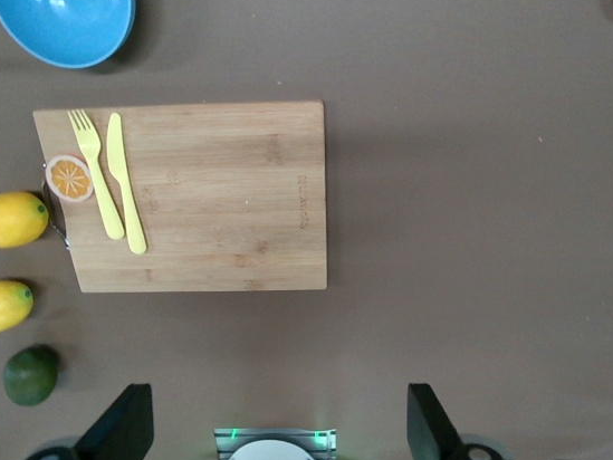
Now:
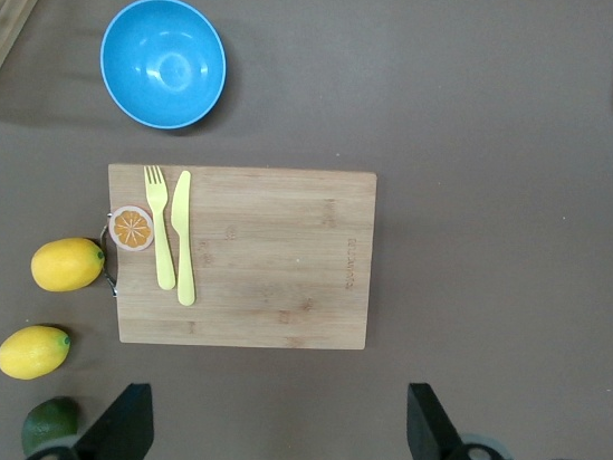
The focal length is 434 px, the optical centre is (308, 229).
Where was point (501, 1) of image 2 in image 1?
out of view
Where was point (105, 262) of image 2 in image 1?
[51, 215]
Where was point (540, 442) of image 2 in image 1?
[515, 370]
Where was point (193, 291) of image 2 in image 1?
[144, 240]
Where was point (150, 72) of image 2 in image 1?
[53, 0]
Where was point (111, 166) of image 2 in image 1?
[35, 114]
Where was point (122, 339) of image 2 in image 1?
[83, 290]
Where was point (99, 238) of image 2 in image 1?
[40, 190]
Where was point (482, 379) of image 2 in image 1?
[453, 312]
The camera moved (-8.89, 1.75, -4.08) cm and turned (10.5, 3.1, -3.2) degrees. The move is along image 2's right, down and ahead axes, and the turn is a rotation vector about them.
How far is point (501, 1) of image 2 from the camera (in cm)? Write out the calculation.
Match in image 1: out of view, so can't triangulate
Estimated depth: about 50.4 cm
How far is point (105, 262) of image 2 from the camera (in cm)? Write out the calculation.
Match in image 1: (51, 215)
Lens distortion: small
Corrected for the turn = (51, 215) rotated by (-10.5, -3.1, 3.2) degrees = (15, 280)
Parallax in x = 15 - 105 = -90 px
Pixels from centre = 15 - 308 = -293 px
Depth = (focal length * move right - pixels from centre * move ahead) / parallax = (434 * (-8.89) - (-293) * (-4.08)) / (-90) = (-3858.26 - 1195.44) / (-90) = -5053.7 / (-90) = 56.2 cm
